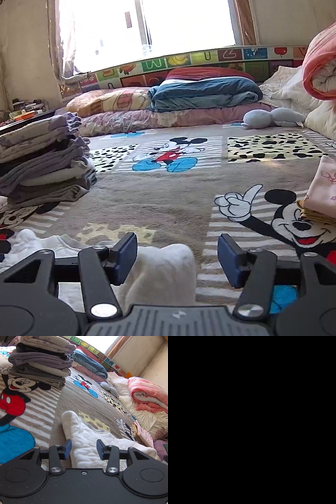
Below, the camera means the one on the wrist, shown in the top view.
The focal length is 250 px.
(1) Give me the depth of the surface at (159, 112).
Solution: 1.276 meters
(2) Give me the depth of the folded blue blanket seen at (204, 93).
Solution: 1.211 meters
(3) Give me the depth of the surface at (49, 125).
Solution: 0.562 meters
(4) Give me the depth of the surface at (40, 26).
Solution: 1.713 meters
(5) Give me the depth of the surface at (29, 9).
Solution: 1.675 meters
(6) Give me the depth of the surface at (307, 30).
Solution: 1.322 meters
